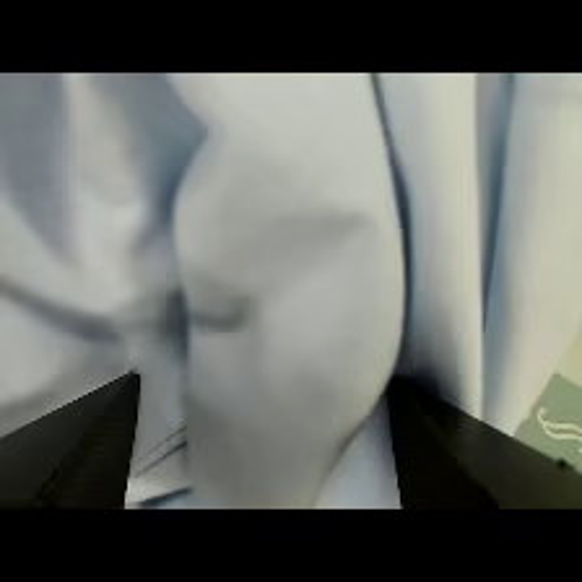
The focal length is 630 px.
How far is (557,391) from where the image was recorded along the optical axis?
249 millimetres

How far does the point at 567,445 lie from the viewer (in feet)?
0.848

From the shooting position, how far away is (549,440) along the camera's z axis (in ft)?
0.837
